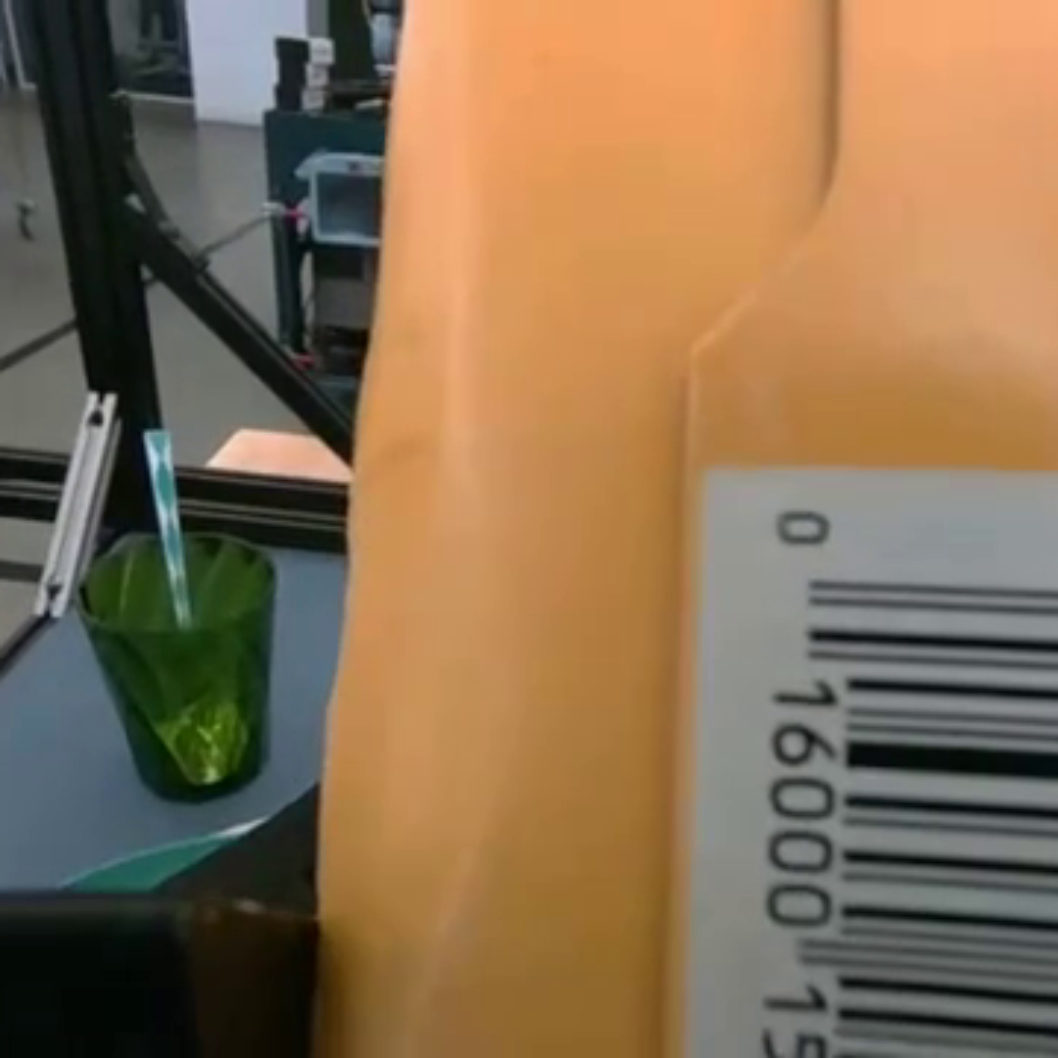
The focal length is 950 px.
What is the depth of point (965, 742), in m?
0.05
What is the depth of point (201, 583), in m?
0.46
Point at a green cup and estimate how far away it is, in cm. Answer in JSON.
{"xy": [183, 674], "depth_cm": 41.1}
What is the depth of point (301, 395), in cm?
61.4
